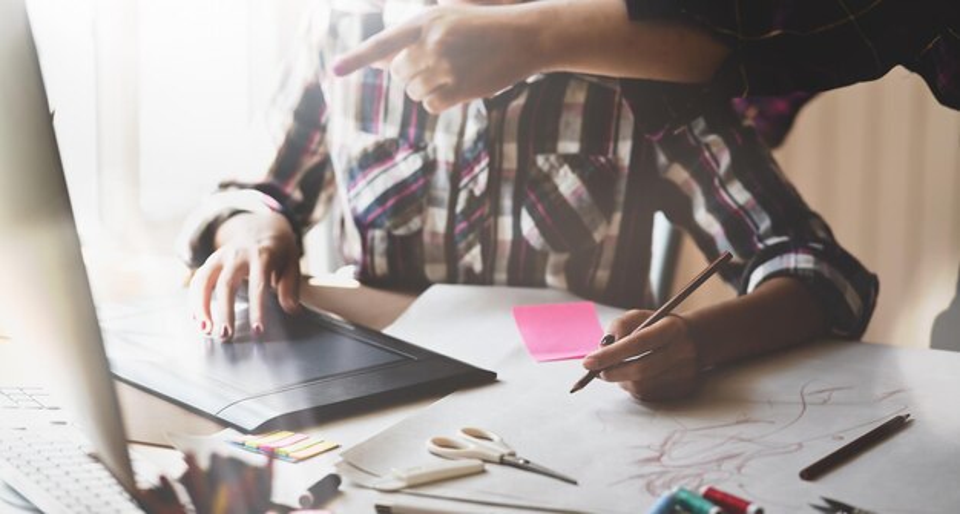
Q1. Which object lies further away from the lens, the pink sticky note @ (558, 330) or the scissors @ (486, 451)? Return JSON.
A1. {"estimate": "pink sticky note"}

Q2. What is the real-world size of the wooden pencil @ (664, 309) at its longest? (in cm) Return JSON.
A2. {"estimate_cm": 18.0}

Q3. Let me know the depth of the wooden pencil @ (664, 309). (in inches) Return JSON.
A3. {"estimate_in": 51.5}

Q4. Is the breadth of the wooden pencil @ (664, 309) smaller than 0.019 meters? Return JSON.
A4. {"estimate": true}

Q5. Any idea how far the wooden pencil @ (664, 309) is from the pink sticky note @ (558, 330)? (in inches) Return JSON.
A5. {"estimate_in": 5.2}

